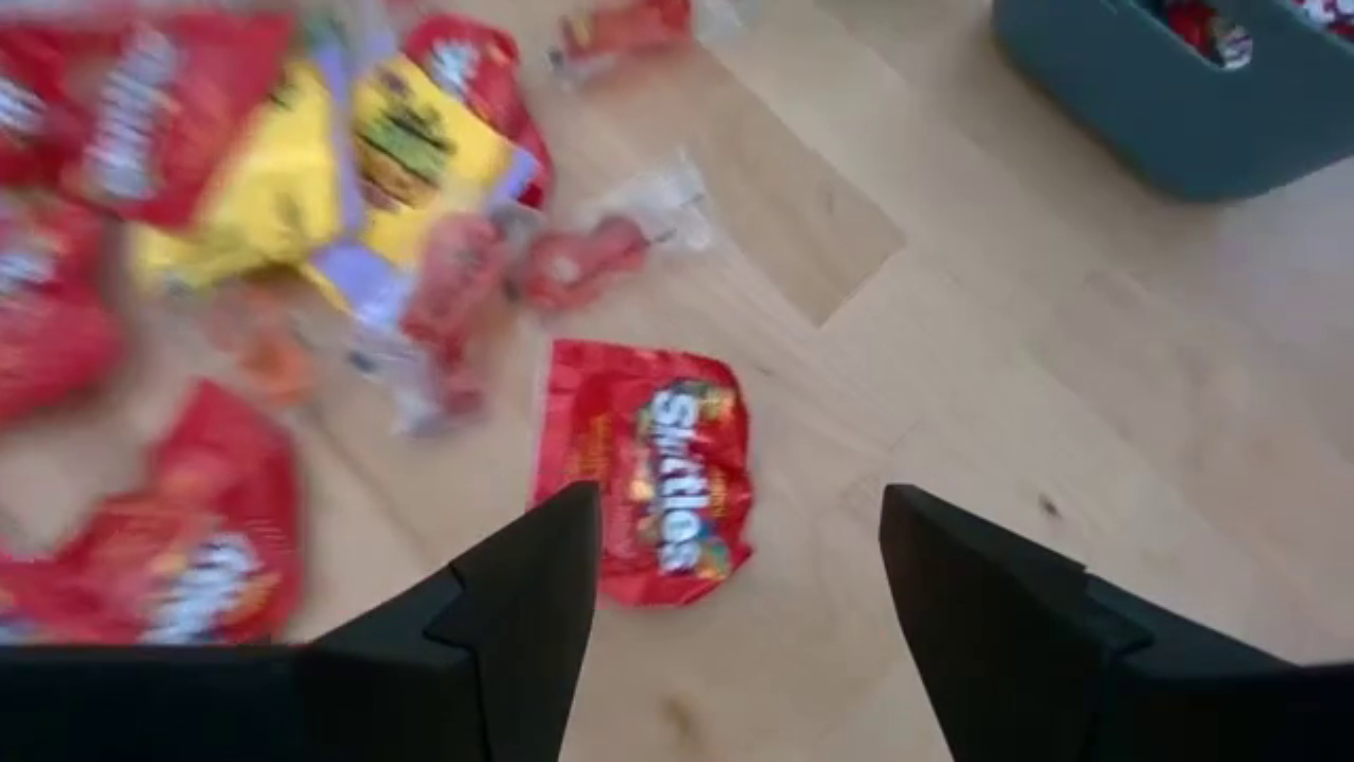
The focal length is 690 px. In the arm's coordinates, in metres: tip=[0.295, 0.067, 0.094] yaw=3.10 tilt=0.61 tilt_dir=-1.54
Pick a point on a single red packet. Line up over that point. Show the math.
Single red packet: at (650, 498)
Going straight down, the gripper lands at: (730, 528)
Gap right in the picture ≈ -0.023 m
Gap up in the picture ≈ 0.009 m
Picture right, in the arm's axes = (cos(yaw), sin(yaw)) = (cos(3.10), sin(3.10)) = (-0.999, 0.042)
Picture up, in the arm's axes = (-sin(yaw), cos(yaw)) = (-0.042, -0.999)
Move = gap right * picture right + gap up * picture up = -0.023 * (-0.999, 0.042) + 0.009 * (-0.042, -0.999) = (0.023, -0.010) m
New position = tip + move = (0.295, 0.067) + (0.023, -0.010) = (0.318, 0.057) m
Length of the move = sqrt(0.023^2 + (-0.010)^2) = 0.025 m
Lined up before the move (within 0.02 m)? 0.025 >= 0.02, so no
